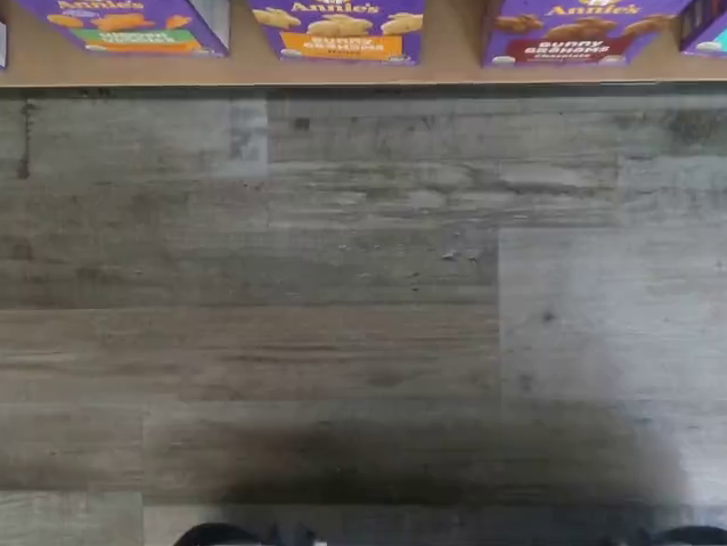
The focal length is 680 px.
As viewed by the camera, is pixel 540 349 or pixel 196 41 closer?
pixel 196 41

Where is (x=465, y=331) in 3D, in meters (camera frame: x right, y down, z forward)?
(0.110, 0.063, 0.736)

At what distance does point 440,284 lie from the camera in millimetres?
738

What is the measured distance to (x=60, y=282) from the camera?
2.495 ft

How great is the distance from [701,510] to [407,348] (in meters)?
0.352

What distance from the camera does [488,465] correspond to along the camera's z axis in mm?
732

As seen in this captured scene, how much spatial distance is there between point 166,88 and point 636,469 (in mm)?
647

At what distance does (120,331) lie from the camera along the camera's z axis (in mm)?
756

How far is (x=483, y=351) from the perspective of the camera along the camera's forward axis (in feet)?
2.409

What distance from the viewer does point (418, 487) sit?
73.5cm

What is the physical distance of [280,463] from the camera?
74.4 centimetres

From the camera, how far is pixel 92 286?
758mm

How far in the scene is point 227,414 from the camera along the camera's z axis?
29.44 inches

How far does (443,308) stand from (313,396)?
170 millimetres

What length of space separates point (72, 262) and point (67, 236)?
1.14 inches

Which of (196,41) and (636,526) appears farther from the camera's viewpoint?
(636,526)

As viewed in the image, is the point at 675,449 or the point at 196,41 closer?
the point at 196,41

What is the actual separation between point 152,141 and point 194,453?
34.1cm

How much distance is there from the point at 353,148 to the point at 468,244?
0.531 feet

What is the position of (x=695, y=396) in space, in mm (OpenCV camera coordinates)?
(350, 130, 722)

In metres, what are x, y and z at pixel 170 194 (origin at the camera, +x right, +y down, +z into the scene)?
(-0.210, -0.085, 0.755)
